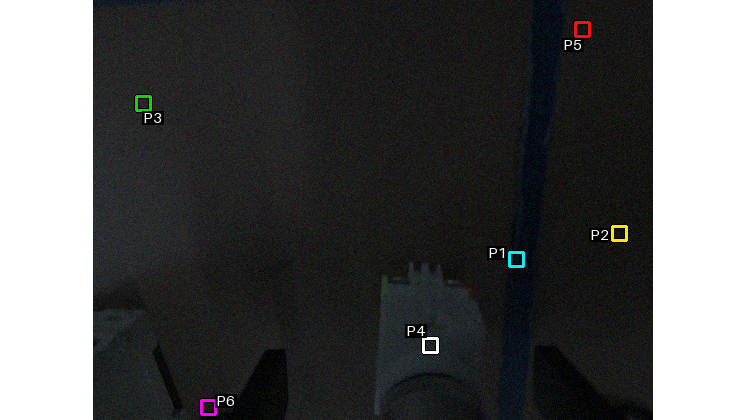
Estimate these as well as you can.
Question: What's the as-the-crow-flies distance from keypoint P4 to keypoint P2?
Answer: approx. 7.7 cm

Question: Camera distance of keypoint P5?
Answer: approx. 11.3 cm

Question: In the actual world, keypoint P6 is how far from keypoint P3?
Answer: approx. 12.9 cm

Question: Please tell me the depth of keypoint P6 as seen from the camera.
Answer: approx. 17.4 cm

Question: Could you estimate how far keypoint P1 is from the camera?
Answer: approx. 14.2 cm

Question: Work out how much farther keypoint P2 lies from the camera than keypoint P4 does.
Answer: approx. 2.4 cm

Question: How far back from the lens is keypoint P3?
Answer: approx. 12.5 cm

